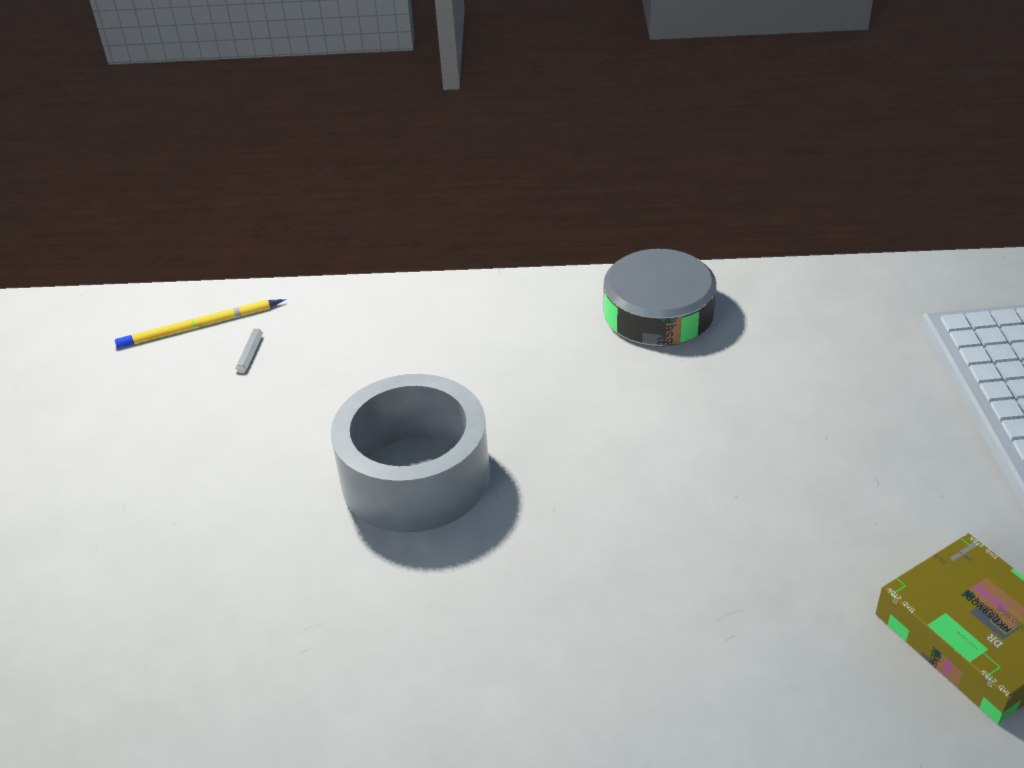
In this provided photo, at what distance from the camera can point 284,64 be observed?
2947 millimetres

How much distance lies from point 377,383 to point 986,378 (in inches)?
16.53

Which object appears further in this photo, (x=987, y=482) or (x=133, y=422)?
(x=133, y=422)

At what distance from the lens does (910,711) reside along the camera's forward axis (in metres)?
0.656

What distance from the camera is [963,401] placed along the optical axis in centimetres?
83.5

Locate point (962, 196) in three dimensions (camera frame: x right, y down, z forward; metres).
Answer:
(0.891, -0.371, 2.370)

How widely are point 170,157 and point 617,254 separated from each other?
104.6 cm

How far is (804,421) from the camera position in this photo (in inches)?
32.71

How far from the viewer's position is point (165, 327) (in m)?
0.933

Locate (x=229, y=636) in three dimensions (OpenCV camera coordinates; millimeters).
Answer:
(-169, 151, 717)

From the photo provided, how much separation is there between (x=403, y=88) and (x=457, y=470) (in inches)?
87.16

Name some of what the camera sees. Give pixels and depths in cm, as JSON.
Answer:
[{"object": "pen", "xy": [196, 322], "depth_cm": 93.8}]

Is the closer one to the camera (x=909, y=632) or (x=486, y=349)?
(x=909, y=632)

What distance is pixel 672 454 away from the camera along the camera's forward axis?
0.813 m

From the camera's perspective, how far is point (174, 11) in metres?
2.895

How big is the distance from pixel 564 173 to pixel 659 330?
5.484 ft

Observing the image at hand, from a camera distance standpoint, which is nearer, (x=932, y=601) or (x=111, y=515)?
(x=932, y=601)

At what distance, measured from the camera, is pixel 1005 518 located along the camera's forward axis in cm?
75.6
